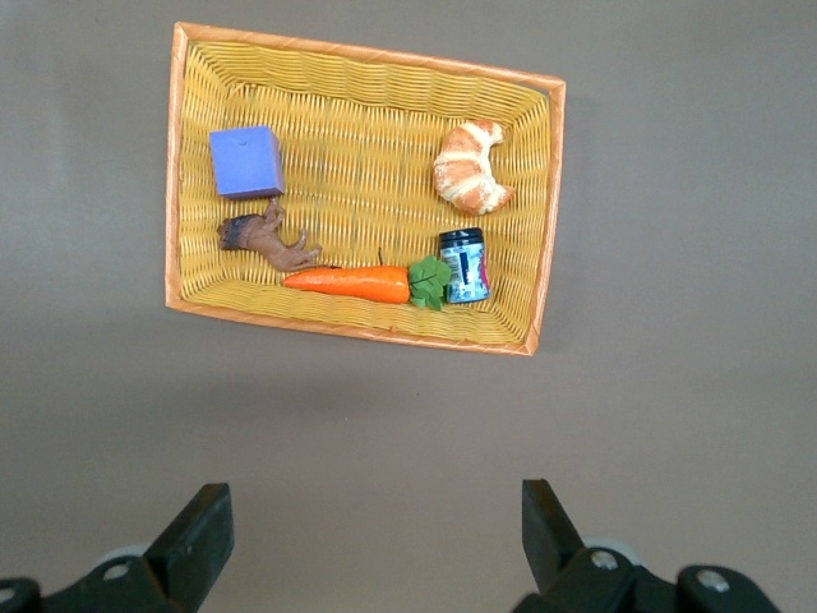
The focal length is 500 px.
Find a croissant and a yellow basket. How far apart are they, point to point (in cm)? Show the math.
Croissant: pixel (471, 167), depth ≈ 51.8 cm
Yellow basket: pixel (541, 217), depth ≈ 51.9 cm
Gap in the image plane ≈ 9.0 cm
Depth gap = 51.9 − 51.8 = 0.1 cm
Total distance = √(gap in the image plane² + depth gap²) = √(9.0² + 0.1²) = 9.0 cm
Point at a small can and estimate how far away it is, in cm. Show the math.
Pixel: (465, 264)
Edges: (459, 230), (470, 302)
Span in pixels = √((470 − 459)² + (302 − 230)²) = 73 px
True span ≈ 7.8 cm
Distance = focal length × true span ÷ span in pixels = 500 × 7.8 ÷ 73 = 53.4 cm
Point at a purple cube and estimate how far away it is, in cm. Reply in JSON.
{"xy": [245, 161], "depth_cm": 49.8}
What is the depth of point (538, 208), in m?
0.525
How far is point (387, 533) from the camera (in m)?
0.599
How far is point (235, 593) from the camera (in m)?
0.597
